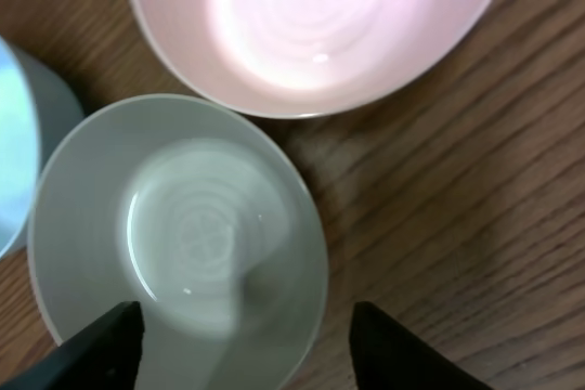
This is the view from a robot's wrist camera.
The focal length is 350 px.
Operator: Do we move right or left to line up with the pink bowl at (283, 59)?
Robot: right
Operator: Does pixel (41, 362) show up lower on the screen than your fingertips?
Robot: yes
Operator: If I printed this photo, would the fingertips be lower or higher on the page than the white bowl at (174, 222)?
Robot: lower
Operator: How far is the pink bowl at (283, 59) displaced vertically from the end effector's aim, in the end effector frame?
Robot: 6.1 cm up
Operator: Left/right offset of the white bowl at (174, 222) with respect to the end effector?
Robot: 3.3 cm to the left
